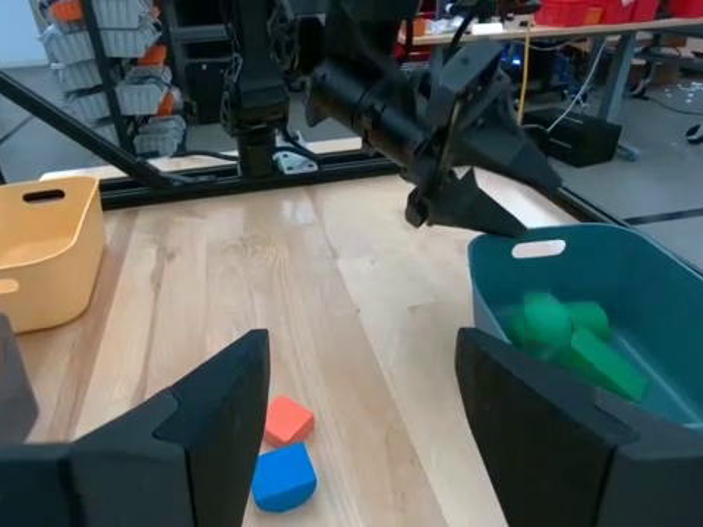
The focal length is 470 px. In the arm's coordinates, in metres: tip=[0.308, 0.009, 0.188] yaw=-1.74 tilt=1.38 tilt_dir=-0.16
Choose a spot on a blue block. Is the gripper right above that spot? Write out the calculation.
Blue block: at (286, 476)
Spot straight below the gripper: below the image
Offset right in the image ≈ -0.041 m
Offset up in the image ≈ 0.091 m
Image right, in the arm's axes = (cos(yaw), sin(yaw)) = (cos(-1.74), sin(-1.74)) = (-0.168, -0.986)
Image up, in the arm's axes = (-sin(yaw), cos(yaw)) = (0.986, -0.168)
Move = offset right · image right + offset up · image up = -0.041 · (-0.168, -0.986) + 0.091 · (0.986, -0.168) = (0.097, 0.025) m
New position = tip + move = (0.308, 0.009) + (0.097, 0.025) = (0.405, 0.034) m
Length of the move = √(0.097² + 0.025²) = 0.100 m
Lined up (within 0.02 m)? 0.100 ≥ 0.02, so no
